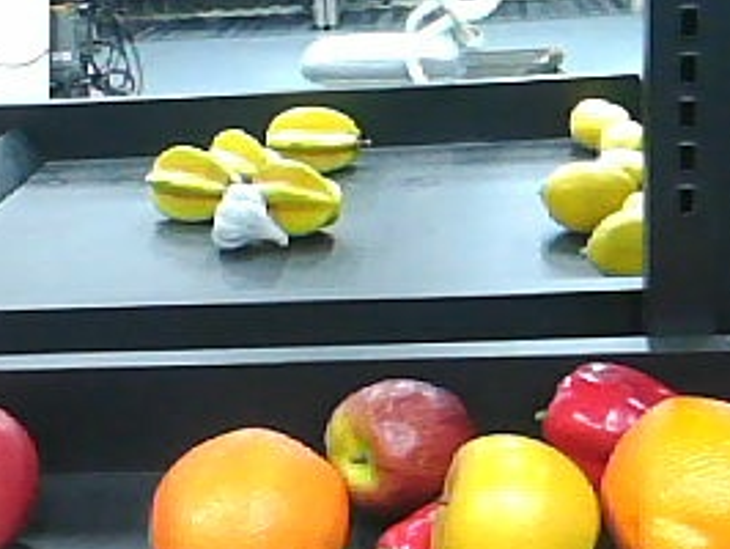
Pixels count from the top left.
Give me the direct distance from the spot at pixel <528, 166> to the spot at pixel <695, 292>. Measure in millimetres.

about 670 mm

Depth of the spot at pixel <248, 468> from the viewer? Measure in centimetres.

about 62 cm

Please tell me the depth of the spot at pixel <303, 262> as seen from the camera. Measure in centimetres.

about 118 cm

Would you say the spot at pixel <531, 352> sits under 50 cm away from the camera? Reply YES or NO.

NO

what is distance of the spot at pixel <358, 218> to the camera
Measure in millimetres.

about 1290 mm

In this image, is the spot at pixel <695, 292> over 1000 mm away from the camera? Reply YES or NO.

NO

